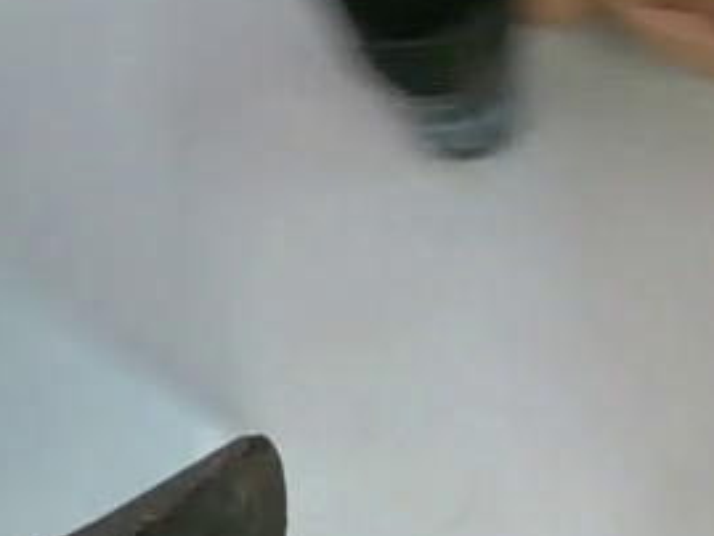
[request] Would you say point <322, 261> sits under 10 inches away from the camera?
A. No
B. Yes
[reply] A
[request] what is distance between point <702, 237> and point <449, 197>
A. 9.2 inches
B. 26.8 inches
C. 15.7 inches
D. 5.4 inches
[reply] D
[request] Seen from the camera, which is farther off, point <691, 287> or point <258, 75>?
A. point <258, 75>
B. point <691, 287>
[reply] A
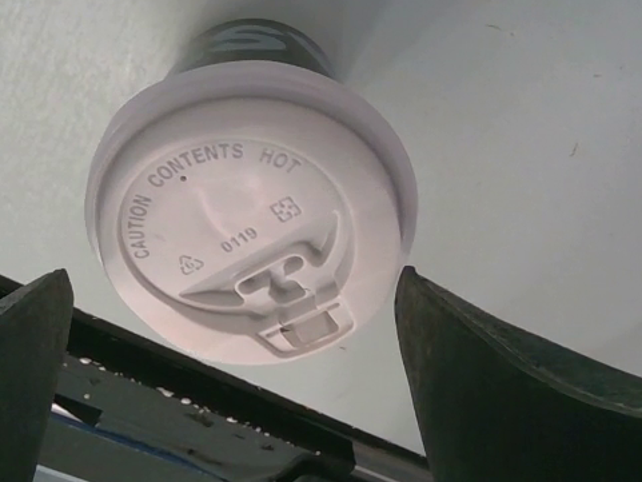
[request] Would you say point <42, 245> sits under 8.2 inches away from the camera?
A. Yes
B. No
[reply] B
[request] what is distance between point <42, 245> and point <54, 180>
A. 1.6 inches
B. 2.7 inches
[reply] A
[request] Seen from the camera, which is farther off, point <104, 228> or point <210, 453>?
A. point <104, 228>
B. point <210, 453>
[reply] B
